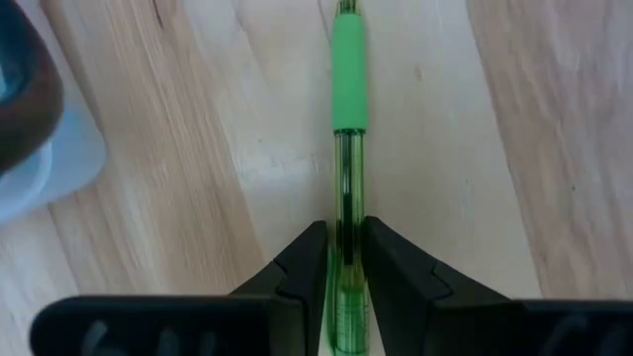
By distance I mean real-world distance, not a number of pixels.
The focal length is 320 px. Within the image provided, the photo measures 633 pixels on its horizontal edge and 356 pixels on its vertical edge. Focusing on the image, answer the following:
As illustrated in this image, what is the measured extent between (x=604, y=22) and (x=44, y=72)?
15.0 centimetres

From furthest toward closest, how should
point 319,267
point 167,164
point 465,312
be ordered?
point 167,164 > point 319,267 > point 465,312

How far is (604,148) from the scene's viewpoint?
8.6 cm

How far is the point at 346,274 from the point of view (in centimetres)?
9.2

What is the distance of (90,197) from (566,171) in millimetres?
145

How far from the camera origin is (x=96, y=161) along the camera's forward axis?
100 mm

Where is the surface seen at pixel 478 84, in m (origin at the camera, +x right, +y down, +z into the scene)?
(0.043, -0.026, 0.086)

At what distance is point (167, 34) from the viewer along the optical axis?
0.300 ft

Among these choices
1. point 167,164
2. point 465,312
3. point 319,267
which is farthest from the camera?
point 167,164

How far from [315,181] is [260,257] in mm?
31

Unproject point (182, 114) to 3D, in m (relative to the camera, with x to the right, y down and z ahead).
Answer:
(-0.041, -0.020, 0.095)

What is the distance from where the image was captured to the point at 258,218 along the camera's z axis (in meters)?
0.099

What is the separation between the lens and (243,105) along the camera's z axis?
0.093m

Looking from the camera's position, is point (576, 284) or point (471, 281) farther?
point (576, 284)

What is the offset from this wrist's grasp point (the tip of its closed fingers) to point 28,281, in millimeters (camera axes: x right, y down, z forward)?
(-113, 16, 3)

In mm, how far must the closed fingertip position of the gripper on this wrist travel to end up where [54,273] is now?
103

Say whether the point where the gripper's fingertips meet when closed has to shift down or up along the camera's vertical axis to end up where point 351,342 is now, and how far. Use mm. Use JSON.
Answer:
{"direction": "down", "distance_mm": 27}

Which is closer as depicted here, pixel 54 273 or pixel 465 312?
pixel 465 312

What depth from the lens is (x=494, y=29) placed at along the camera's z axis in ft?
0.273

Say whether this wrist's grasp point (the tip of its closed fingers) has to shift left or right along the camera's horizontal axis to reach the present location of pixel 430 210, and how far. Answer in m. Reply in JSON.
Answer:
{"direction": "right", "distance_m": 0.023}

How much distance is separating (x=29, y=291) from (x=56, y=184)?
1.87 inches

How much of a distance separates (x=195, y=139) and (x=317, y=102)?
39 mm

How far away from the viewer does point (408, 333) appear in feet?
0.219

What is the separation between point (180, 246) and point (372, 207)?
0.063 meters

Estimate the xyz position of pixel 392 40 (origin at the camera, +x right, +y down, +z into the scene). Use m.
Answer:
(0.020, -0.038, 0.086)

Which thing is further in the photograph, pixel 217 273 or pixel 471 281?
pixel 217 273

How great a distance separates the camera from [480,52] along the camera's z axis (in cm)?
8.5
